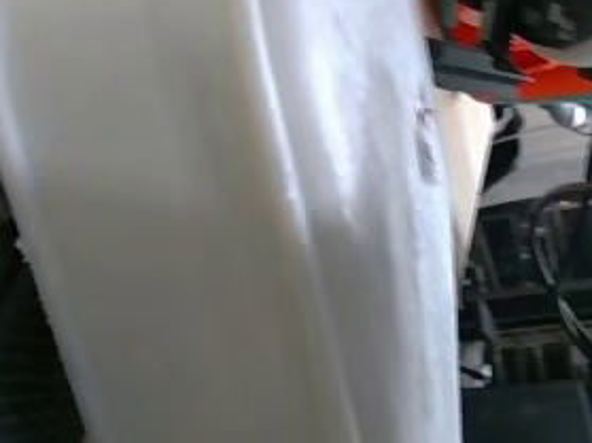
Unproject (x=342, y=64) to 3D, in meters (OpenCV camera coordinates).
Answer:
(0.004, -0.013, 0.070)

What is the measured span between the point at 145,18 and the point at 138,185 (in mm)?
12

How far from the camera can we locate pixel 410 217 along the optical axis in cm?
8.4

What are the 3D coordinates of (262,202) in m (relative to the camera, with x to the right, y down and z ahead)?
(-0.002, -0.001, 0.062)

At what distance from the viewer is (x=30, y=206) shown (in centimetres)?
6.4

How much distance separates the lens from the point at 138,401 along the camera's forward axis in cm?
6.7

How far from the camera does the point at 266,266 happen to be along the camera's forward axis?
0.206 ft

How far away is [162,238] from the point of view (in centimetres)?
6.3

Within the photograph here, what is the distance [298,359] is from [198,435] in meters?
0.01

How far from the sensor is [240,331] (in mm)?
64

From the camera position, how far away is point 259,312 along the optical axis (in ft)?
0.21

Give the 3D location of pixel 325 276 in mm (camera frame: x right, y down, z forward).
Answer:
(2, 4, 64)

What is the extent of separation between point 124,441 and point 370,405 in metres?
0.02

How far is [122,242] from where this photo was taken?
0.208 ft

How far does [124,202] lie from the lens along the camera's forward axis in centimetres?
6.3

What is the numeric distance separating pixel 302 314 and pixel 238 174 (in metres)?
0.01

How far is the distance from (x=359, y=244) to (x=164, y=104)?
0.062 feet
